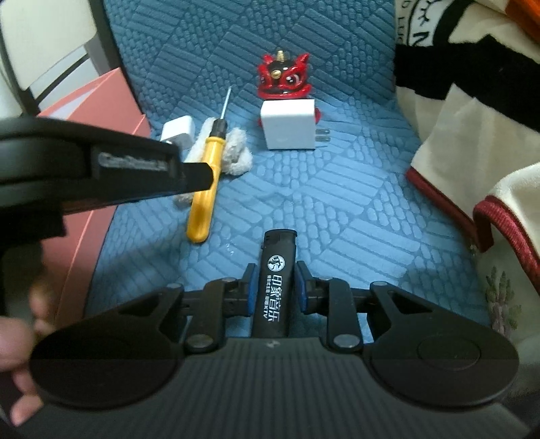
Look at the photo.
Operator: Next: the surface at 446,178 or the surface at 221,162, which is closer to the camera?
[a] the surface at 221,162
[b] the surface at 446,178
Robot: b
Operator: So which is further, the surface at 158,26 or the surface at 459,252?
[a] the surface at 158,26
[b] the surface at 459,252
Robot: a
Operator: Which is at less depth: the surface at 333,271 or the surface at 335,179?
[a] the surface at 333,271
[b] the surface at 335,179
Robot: a
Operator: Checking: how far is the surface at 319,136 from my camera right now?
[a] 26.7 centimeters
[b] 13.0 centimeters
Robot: a
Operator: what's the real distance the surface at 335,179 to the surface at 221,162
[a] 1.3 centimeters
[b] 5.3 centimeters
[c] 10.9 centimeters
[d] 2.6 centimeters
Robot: c
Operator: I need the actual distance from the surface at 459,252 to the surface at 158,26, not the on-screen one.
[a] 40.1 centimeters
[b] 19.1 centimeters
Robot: a
